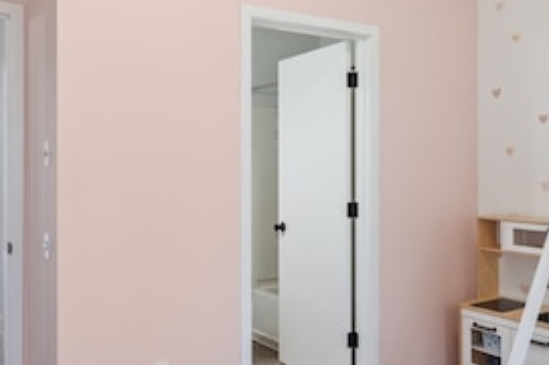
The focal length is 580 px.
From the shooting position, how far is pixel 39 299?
2579 millimetres

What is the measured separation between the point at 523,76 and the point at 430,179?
31.7 inches

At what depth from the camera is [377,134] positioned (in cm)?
320

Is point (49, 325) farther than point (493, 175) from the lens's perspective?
No

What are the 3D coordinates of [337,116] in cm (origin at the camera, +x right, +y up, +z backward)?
(36, 39, -336)

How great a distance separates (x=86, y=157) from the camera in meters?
2.34

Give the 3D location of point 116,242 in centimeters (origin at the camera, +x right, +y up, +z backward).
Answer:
(-66, -25, -242)

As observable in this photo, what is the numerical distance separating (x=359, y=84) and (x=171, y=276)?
150 cm

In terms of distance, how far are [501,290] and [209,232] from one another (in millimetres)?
1975

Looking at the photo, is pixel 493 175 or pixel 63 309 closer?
pixel 63 309

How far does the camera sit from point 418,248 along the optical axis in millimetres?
3403

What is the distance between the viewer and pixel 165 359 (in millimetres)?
2554

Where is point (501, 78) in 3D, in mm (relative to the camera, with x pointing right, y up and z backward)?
(1374, 637, -3521)

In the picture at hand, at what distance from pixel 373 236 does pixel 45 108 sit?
1.81 m

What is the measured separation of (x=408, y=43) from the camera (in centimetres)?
332

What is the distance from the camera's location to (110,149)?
2.40m

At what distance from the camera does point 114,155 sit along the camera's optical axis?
241 cm

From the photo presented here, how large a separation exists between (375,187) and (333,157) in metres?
0.33

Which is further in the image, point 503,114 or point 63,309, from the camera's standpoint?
point 503,114

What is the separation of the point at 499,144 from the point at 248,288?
1.82m

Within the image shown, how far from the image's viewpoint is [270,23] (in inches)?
114
